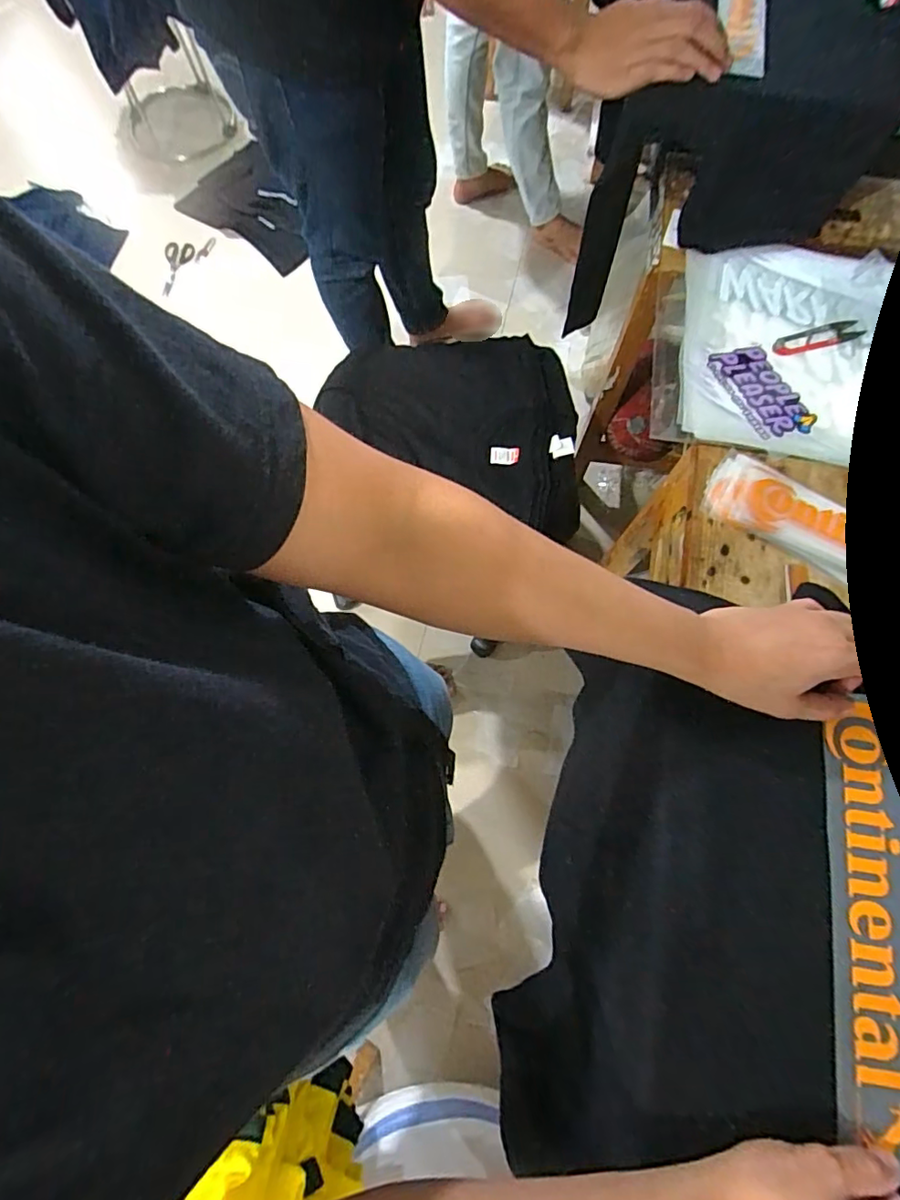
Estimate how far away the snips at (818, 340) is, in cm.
64.2
